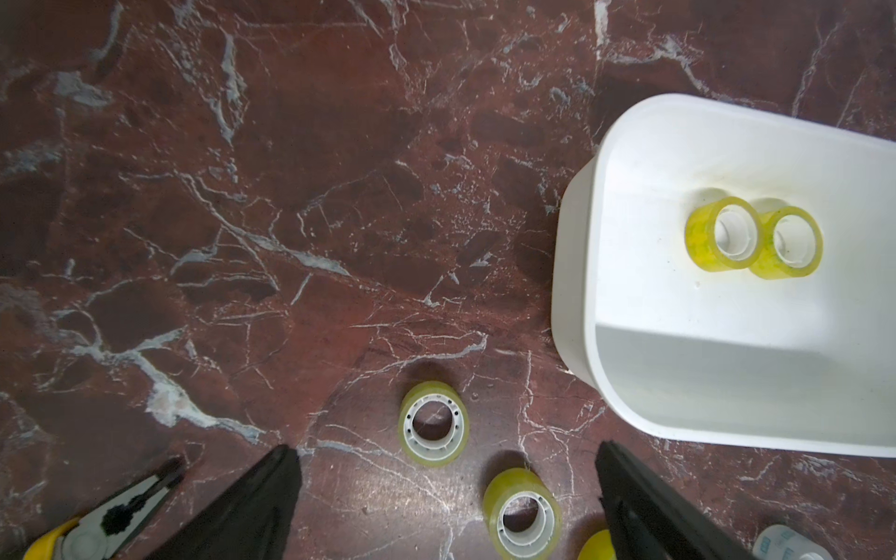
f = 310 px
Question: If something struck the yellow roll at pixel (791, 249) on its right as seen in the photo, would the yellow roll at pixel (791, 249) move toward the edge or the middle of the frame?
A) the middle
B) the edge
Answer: A) the middle

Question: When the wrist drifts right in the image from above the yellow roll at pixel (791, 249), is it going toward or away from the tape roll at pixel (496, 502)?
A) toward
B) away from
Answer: B) away from

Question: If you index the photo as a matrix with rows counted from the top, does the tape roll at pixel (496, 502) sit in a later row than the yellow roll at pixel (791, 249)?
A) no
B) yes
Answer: B) yes

